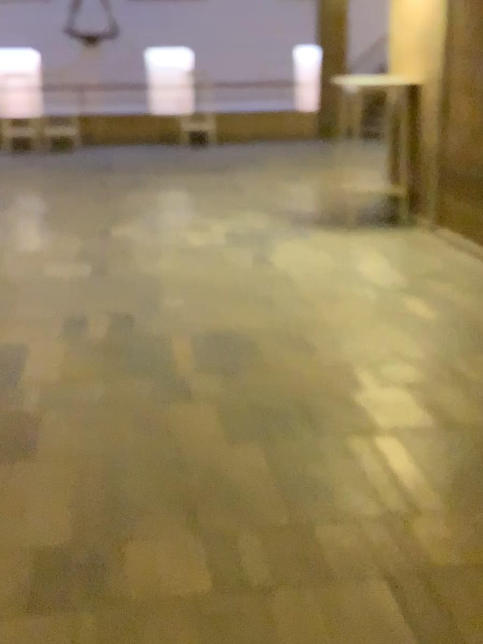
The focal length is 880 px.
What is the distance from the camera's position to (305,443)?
3.25 meters

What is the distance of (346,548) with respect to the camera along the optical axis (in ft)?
8.40

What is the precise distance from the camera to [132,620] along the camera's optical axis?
88.4 inches

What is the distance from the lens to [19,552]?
8.41 feet

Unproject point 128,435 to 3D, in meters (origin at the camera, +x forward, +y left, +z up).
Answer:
(3.34, 0.43, -0.43)

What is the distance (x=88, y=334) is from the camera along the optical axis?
450 cm

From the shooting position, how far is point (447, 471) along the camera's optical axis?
119 inches

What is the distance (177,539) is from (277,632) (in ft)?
1.71

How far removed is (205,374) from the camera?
3.95 m

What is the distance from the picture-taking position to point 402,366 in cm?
400

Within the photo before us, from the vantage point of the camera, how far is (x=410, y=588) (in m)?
2.36

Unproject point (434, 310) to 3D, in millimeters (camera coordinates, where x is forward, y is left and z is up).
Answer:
(4837, -1069, 64)

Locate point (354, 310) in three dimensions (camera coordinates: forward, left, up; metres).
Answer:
(4.84, -0.62, 0.06)
